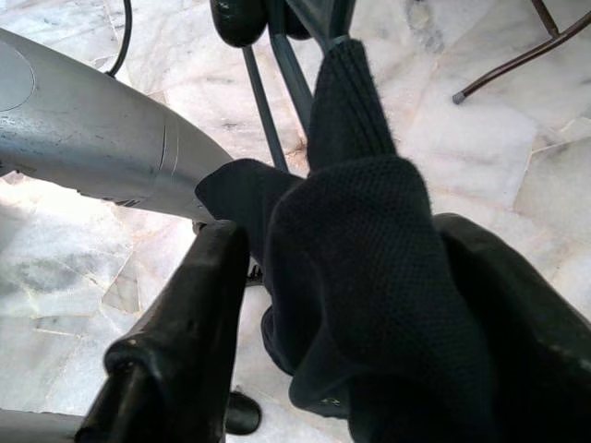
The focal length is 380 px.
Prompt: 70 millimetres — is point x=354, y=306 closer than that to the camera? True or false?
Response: true

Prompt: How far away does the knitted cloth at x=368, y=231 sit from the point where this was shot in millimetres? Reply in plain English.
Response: Estimated at 58 millimetres.

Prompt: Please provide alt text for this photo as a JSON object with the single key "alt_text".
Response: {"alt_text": "A dark knitted cloth between two black gripper fingers, seen above a pale marble-like floor with a silver cylindrical object on the left."}

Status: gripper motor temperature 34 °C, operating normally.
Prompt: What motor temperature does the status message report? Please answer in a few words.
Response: 34 °C

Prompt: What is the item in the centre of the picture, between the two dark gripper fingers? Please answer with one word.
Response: Cloth

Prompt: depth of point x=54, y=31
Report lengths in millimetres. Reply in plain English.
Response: Maybe 1191 millimetres.

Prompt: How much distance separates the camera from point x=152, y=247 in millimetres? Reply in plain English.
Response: I'd estimate 884 millimetres.

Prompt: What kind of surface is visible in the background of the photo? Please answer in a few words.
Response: A pale, marble-like floor

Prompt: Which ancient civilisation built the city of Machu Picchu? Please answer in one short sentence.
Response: Machu Picchu was built by the Inca civilisation.

